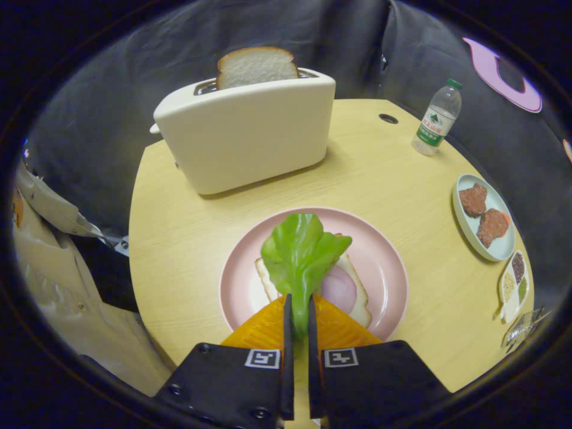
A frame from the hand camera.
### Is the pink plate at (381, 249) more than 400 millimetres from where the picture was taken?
no

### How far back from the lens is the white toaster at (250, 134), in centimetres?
Somewhere near 19.7 centimetres.

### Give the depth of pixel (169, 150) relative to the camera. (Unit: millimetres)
353 millimetres from the camera.

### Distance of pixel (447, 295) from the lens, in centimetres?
Maybe 18.2 centimetres.

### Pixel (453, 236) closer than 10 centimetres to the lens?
no

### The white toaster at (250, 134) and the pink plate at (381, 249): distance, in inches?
8.3 inches

